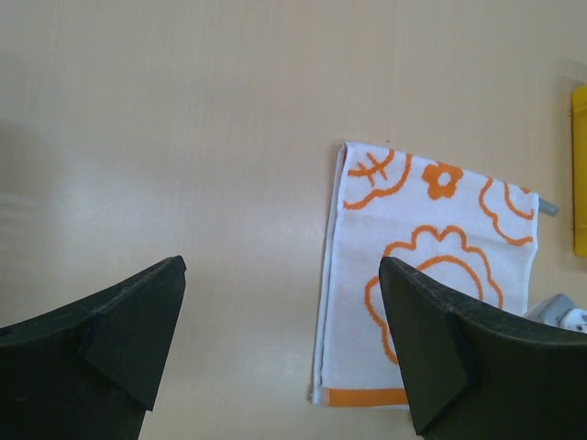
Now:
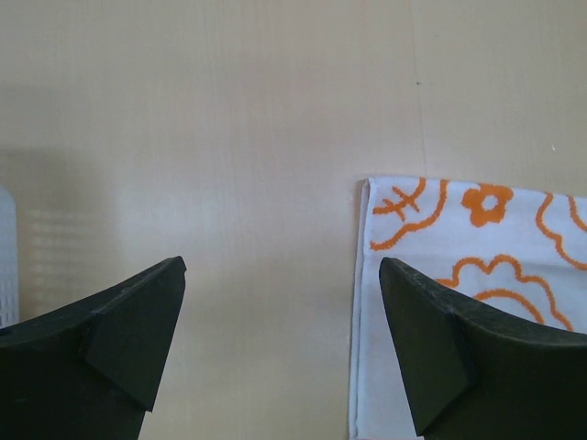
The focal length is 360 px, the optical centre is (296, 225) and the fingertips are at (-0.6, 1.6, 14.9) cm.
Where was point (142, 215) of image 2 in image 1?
[95, 214]
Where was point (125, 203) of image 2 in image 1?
[79, 196]
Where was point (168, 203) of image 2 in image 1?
[127, 203]
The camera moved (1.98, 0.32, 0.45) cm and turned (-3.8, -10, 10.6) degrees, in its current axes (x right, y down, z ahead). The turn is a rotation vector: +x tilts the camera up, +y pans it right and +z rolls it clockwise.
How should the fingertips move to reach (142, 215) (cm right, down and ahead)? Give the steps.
Same point in image 1: (95, 214)
Lens distortion: small
Without the rotation = (95, 214) rotated by (3.8, 10, -10.6) degrees = (170, 221)
Disparity in x = 170 - 142 = 28 px
Pixels from centre = 170 - 296 = -126 px
Depth = (focal length * move right - pixels from centre * move ahead) / disparity = (360 * 1.98 - (-126) * 0.45) / 28 = (712.8 - (-56.7)) / 28 = 769.5 / 28 = 27.5 cm
Right of the camera = (x - centre x) * depth / focal length = (142 - 296) * 27.5 / 360 = -11.8 cm
Down from the camera = (y - centre y) * depth / focal length = (215 - 225) * 27.5 / 360 = -0.8 cm
Offset = (right, down, depth) - fingertips = (-11.8, -0.8, 27.5) - (-0.6, 1.6, 14.9) = (-11.2, -2.4, 12.6) cm
Would the fingertips close on that exact spot? no
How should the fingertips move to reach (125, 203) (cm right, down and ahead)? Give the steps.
Same point in image 1: (79, 196)
Lens distortion: small
Without the rotation = (79, 196) rotated by (3.8, 10, -10.6) degrees = (153, 207)
Disparity in x = 153 - 125 = 28 px
Pixels from centre = 153 - 296 = -143 px
Depth = (focal length * move right - pixels from centre * move ahead) / disparity = (360 * 1.98 - (-143) * 0.45) / 28 = (712.8 - (-64.35)) / 28 = 777.15 / 28 = 27.8 cm
Right of the camera = (x - centre x) * depth / focal length = (125 - 296) * 27.8 / 360 = -13.2 cm
Down from the camera = (y - centre y) * depth / focal length = (203 - 225) * 27.8 / 360 = -1.7 cm
Offset = (right, down, depth) - fingertips = (-13.2, -1.7, 27.8) - (-0.6, 1.6, 14.9) = (-12.6, -3.3, 12.9) cm
Would the fingertips close on that exact spot? no
